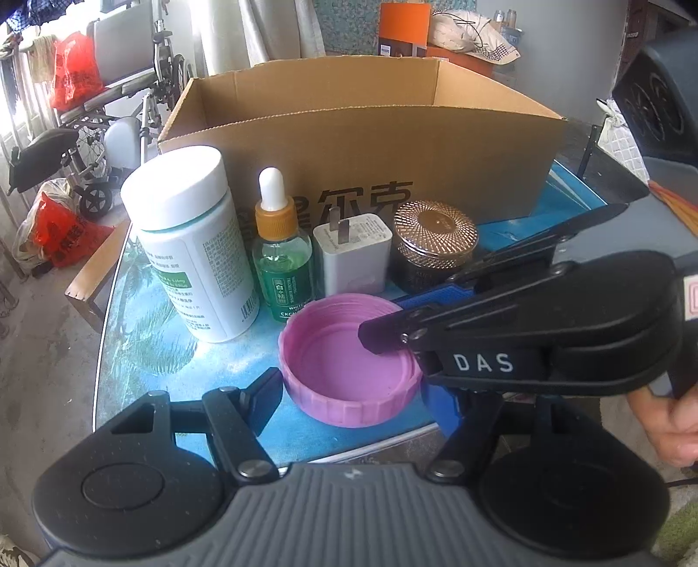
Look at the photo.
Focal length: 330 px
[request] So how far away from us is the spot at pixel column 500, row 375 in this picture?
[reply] About 93 millimetres.
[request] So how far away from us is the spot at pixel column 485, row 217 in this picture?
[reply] About 273 millimetres.
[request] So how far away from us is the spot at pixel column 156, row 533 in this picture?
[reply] About 37 millimetres.
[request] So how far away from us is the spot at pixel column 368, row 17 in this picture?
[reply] About 1450 millimetres.
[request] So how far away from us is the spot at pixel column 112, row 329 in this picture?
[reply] About 194 millimetres.
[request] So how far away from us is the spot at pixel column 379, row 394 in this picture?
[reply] About 144 millimetres.
